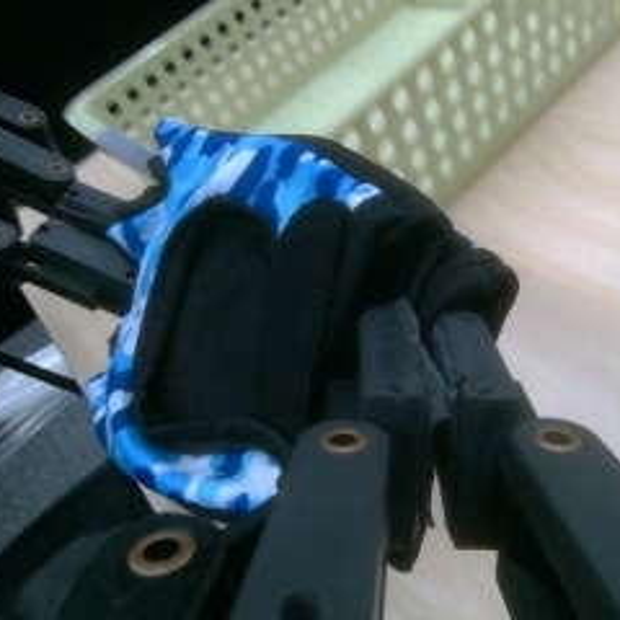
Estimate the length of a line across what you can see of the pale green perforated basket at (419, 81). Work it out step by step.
Actual size ≈ 27.6 cm
Edge pixels: (71, 103), (546, 103)
Size in the image = 546 - 71 = 475 px
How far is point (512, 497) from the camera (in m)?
0.07
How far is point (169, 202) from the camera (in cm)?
13.9
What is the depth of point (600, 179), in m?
0.26
